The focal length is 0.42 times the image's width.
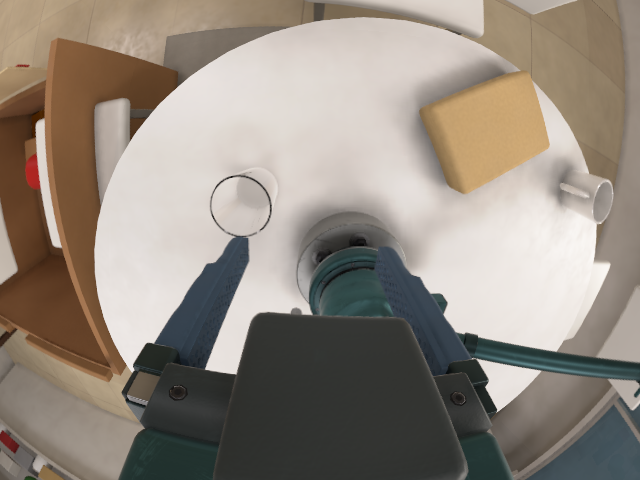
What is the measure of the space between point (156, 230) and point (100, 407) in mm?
3342

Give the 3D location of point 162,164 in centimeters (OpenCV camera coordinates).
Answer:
(-22.2, -10.6, 32.4)

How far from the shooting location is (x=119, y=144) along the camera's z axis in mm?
508

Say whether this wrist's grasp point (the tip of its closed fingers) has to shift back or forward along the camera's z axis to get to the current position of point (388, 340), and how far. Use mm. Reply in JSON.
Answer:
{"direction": "back", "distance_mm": 125}

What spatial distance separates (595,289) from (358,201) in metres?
1.301

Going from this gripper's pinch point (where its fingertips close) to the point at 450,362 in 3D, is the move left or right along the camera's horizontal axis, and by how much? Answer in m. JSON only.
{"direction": "right", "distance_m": 0.048}

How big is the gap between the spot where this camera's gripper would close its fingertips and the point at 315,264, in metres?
0.172

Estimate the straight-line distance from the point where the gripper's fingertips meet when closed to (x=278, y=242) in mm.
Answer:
215

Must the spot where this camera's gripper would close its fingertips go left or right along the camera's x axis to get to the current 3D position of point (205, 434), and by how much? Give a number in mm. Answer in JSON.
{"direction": "left", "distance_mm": 19}

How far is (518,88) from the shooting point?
244 mm

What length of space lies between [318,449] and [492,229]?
45.2cm

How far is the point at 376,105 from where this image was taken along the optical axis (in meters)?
0.305

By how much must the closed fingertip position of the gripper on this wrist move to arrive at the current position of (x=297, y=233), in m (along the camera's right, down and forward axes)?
(-0.027, -0.018, 0.203)

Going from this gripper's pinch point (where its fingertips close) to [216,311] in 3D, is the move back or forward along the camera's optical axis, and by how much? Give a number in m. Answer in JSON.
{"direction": "back", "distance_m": 0.067}

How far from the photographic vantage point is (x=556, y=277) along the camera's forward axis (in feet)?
1.395

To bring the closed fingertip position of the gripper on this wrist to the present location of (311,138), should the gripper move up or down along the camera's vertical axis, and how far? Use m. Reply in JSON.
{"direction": "up", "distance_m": 0.136}

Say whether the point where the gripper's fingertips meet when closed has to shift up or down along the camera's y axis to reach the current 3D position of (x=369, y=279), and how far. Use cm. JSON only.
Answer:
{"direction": "down", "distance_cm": 2.9}

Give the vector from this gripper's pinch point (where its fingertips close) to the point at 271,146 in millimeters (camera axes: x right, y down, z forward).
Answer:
(-57, -127, 155)

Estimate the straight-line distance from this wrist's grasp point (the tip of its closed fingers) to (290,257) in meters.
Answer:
0.221

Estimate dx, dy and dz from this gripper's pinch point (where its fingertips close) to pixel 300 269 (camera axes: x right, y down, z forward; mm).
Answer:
(-21, 29, 173)
